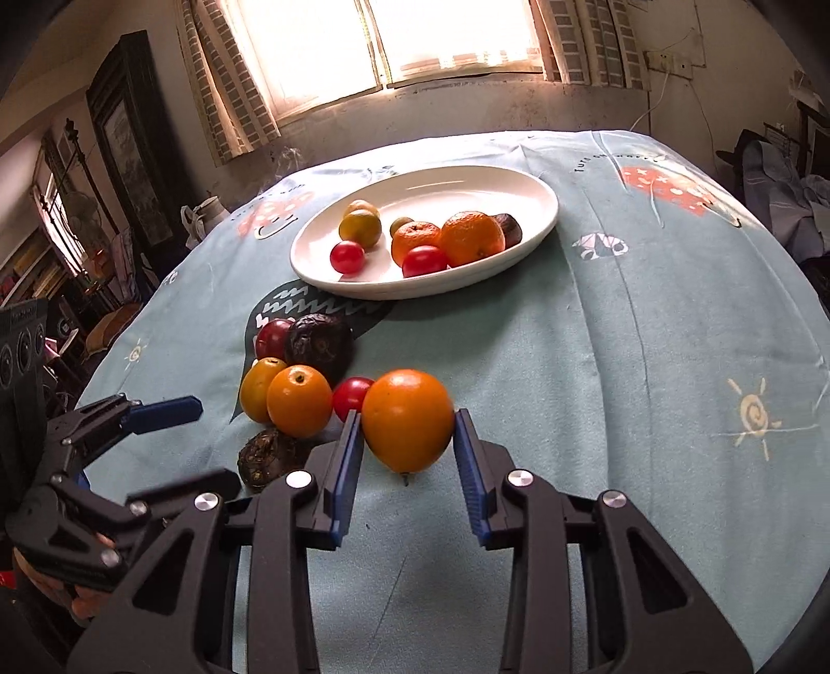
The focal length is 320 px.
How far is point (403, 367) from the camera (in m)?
0.19
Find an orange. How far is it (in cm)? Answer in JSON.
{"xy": [407, 420], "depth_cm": 10.7}
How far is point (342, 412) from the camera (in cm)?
16.2
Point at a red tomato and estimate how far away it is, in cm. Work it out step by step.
Pixel: (422, 261)
Opposite edges: (402, 264), (445, 255)
Apparent size = √((445 - 402)² + (264 - 255)²) = 44 px
Physical size ≈ 2.9 cm
Distance from the camera = focal length · physical size / apparent size = 320 · 2.9 / 44 = 21.1 cm
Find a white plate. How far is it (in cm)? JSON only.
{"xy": [430, 195], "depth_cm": 35.1}
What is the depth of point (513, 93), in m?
0.77
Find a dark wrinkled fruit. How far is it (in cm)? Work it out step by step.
Pixel: (321, 340)
Opposite edges: (290, 328), (351, 360)
Apparent size = √((351 - 290)² + (360 - 328)²) = 69 px
Physical size ≈ 4.4 cm
Distance from the camera = focal length · physical size / apparent size = 320 · 4.4 / 69 = 20.4 cm
